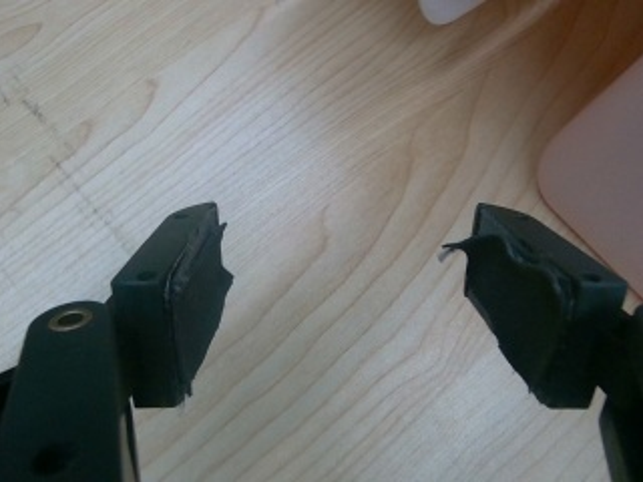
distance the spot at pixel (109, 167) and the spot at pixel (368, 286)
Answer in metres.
Straight line: 0.119 m.
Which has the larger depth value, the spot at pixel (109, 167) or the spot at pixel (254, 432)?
The spot at pixel (109, 167) is the farther one.
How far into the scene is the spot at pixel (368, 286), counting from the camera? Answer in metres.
Maybe 0.176 m.
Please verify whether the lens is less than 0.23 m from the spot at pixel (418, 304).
yep
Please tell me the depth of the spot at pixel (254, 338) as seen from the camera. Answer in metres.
The depth is 0.167 m.
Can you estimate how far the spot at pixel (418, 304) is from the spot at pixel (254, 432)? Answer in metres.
0.080 m
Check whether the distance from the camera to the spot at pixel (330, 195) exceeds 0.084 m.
yep
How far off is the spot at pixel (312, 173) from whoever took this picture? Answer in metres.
Maybe 0.188 m.
